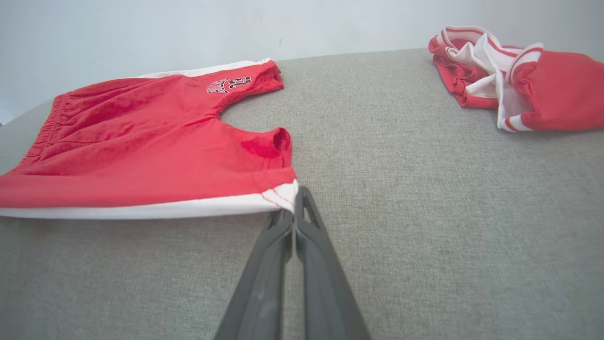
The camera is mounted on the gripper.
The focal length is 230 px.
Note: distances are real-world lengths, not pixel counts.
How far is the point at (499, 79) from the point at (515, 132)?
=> ~5.5 centimetres
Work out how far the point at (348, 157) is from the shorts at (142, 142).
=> ~20.4 centimetres
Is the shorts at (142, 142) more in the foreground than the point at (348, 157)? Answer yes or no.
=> no
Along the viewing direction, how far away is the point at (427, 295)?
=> ~12.3 centimetres
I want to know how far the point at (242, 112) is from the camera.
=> ~26.5 centimetres
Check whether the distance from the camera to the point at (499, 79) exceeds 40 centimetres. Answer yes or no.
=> no
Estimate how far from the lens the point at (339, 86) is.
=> ~28.6 centimetres
